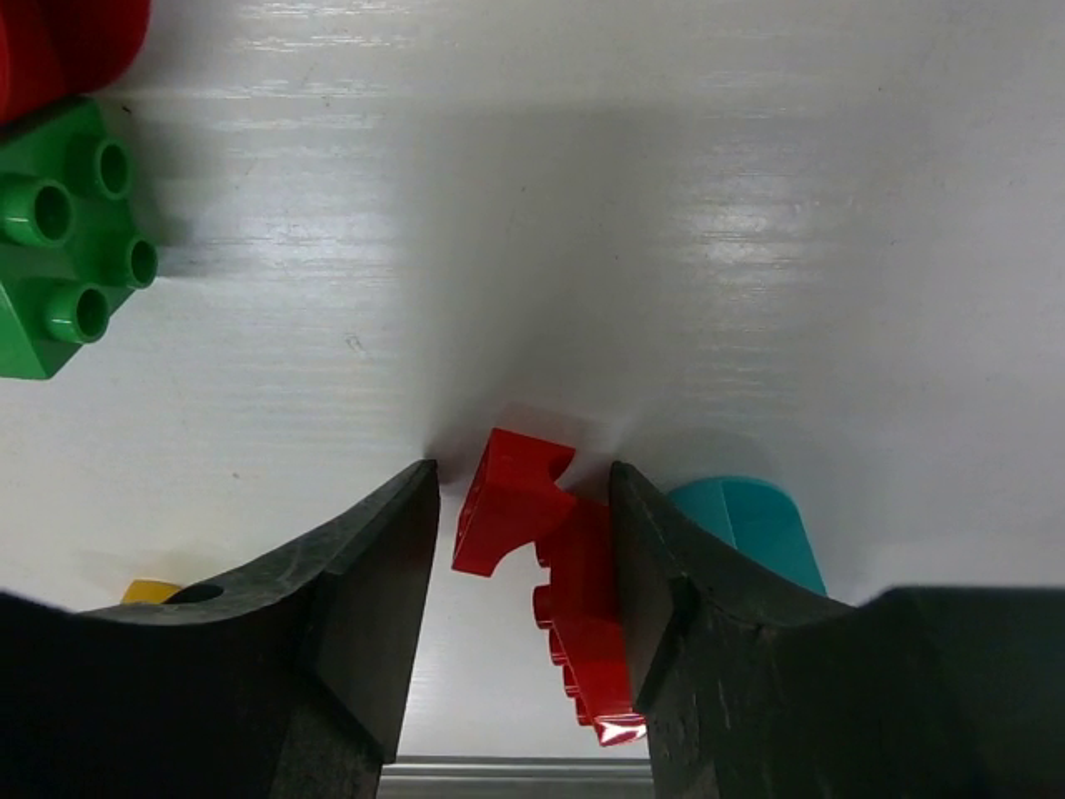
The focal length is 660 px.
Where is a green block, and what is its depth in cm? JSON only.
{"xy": [75, 257], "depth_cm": 9.5}
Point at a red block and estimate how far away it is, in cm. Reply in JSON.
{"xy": [516, 506], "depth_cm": 13.4}
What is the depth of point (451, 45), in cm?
9.4
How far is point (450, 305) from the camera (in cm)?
12.2
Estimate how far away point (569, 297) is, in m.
0.120
